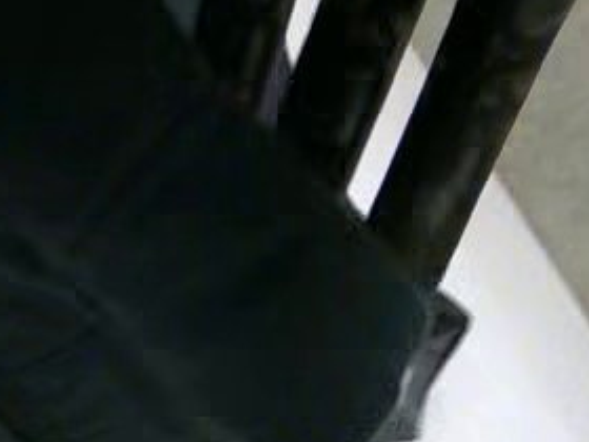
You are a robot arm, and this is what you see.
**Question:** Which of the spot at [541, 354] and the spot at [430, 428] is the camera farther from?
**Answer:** the spot at [541, 354]

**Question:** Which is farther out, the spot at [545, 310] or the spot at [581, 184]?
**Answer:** the spot at [581, 184]

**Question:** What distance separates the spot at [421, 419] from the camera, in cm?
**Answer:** 39.6 cm

